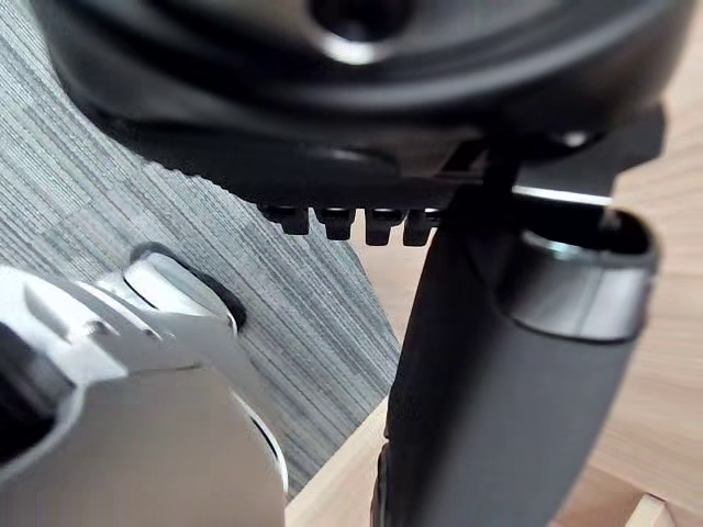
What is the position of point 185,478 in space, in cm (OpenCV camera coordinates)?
(-6.7, 7.3, 12.0)

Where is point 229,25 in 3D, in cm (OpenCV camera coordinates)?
(-1.7, -3.2, 4.1)

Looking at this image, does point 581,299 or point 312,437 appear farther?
point 312,437

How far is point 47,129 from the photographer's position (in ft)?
1.445

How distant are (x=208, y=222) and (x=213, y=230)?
0.047 feet

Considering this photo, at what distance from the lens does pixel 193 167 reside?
0.062m

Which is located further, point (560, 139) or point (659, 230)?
point (659, 230)

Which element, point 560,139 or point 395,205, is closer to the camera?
point 560,139

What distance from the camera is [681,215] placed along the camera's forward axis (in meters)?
0.178

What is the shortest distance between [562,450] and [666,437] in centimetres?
31.4

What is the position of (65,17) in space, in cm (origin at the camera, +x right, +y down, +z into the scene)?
(-3.8, -3.4, 4.0)

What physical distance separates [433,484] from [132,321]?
0.225 m

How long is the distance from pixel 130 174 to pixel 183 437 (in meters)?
0.496

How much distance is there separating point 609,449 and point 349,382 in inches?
16.76

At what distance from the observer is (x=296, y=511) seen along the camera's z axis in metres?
0.579

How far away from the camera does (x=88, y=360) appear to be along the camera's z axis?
155 millimetres

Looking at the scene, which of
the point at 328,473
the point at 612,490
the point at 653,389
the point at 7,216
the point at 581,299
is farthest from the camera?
the point at 328,473

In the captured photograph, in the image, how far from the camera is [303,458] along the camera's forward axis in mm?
613

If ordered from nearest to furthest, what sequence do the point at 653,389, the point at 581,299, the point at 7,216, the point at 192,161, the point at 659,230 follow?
the point at 581,299, the point at 192,161, the point at 659,230, the point at 653,389, the point at 7,216

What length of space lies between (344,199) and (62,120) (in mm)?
596

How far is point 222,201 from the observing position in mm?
536

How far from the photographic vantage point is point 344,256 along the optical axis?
0.628 metres

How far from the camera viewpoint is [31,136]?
1.421 feet
